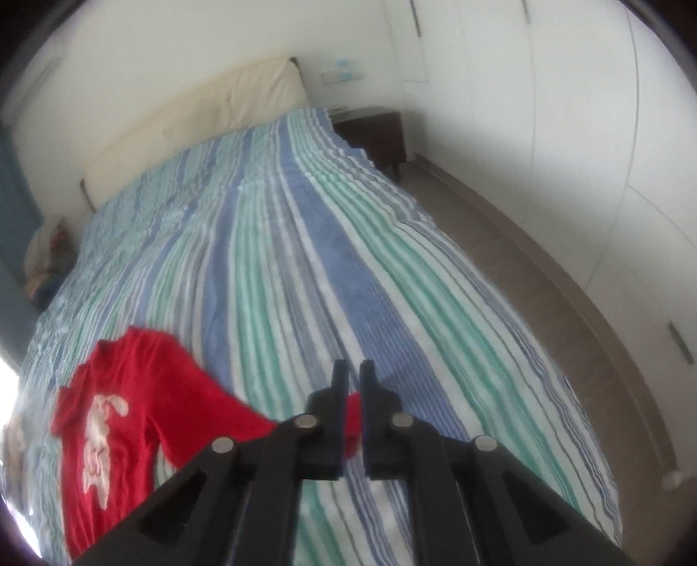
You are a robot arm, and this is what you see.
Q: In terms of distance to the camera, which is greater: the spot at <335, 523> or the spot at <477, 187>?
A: the spot at <477, 187>
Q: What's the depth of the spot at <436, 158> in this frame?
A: 54.7 in
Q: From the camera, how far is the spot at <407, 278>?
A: 12.5 in
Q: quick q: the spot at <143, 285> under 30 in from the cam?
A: yes
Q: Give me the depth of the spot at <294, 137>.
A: 38.4 in
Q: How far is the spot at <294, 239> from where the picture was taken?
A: 17.0 in
